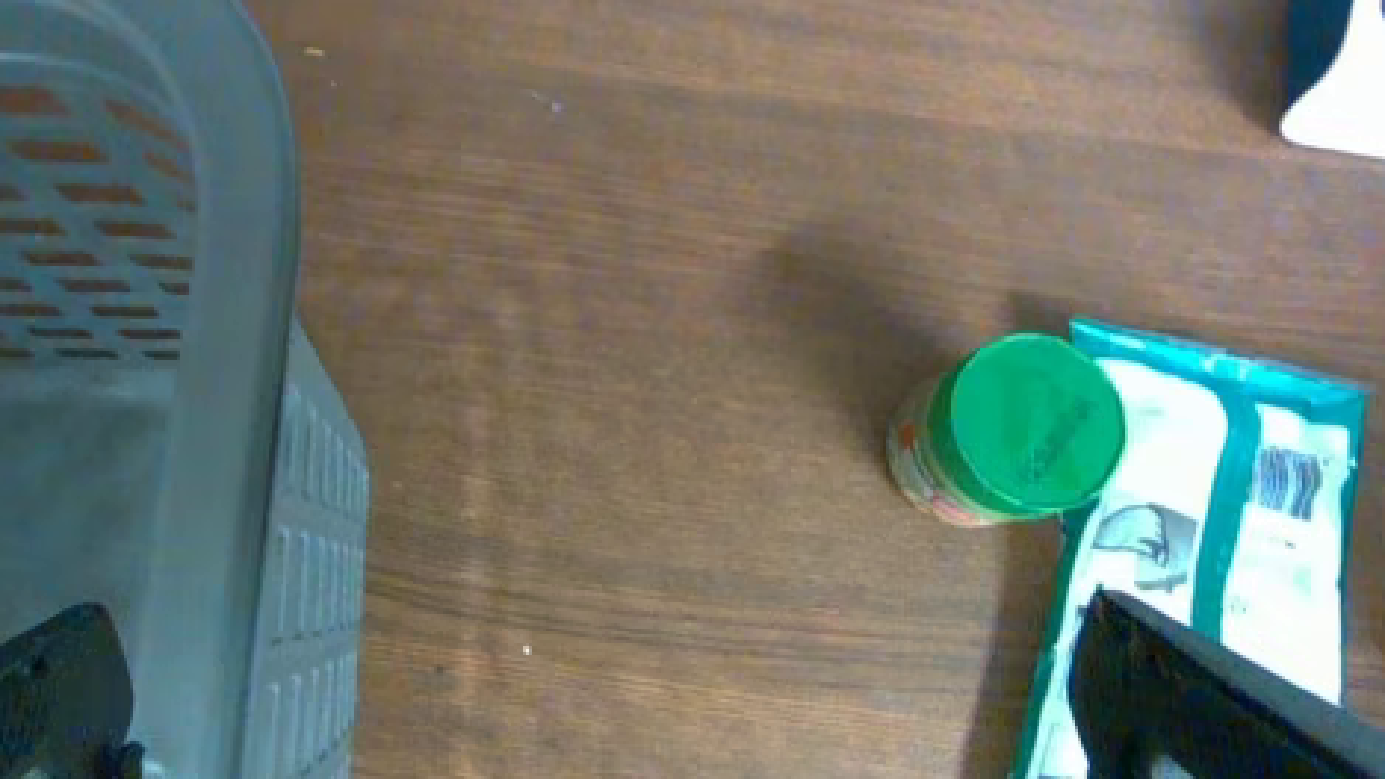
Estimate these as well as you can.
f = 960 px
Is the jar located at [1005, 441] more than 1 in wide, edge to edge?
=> yes
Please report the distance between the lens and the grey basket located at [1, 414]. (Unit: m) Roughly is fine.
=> 0.41 m
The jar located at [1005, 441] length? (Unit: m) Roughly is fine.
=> 0.10 m
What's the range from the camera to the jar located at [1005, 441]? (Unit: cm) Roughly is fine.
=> 35 cm
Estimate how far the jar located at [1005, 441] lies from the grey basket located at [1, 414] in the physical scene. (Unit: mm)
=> 414 mm
